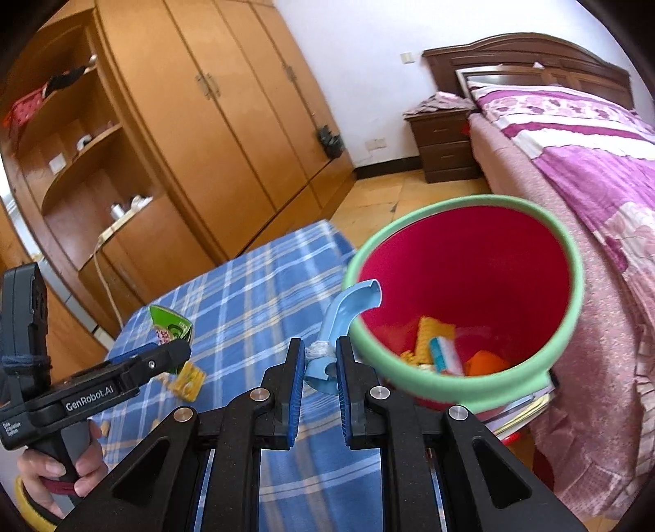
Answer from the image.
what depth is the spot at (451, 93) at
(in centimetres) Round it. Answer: Depth: 131 centimetres.
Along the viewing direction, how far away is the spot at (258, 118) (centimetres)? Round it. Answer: It's 112 centimetres away.
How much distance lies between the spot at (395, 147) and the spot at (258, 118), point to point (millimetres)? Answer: ~1223 millimetres
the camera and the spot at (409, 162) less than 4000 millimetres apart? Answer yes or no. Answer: Yes
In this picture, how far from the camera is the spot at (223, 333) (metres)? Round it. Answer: The depth is 0.32 metres.
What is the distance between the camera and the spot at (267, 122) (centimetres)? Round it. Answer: Roughly 118 centimetres from the viewpoint.
